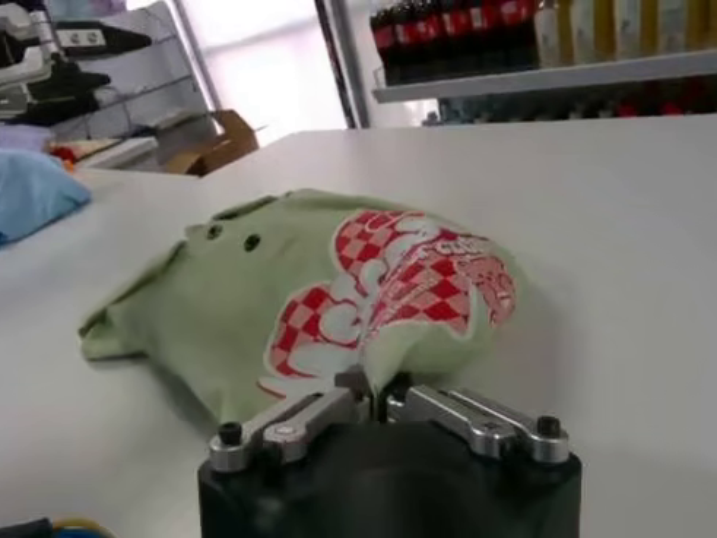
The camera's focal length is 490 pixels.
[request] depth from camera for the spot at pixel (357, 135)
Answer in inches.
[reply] Around 26.8 in
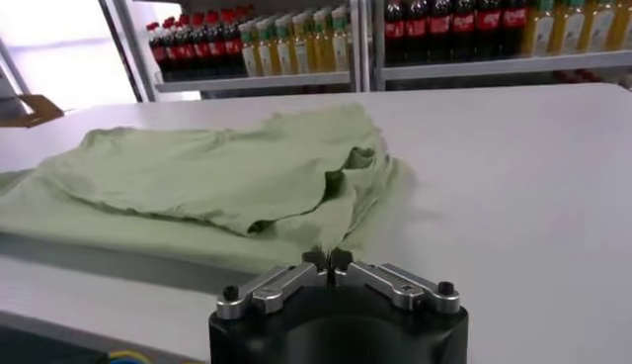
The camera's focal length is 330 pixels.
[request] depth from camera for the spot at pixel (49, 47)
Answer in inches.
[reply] Around 91.4 in
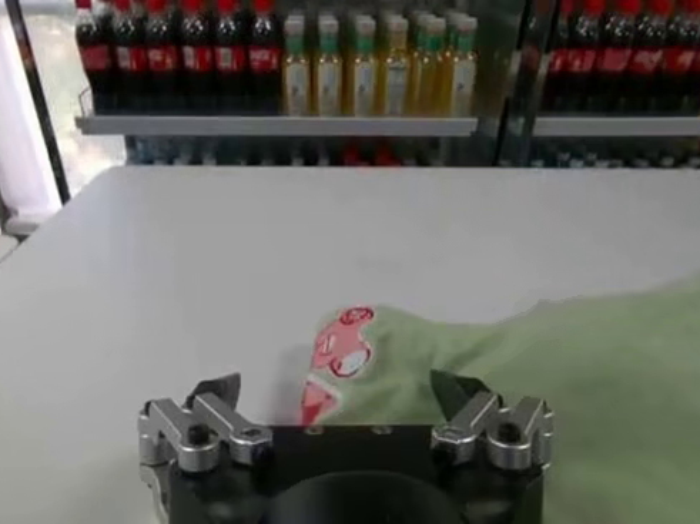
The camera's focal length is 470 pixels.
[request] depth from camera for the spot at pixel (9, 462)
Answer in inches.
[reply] Around 8.2 in
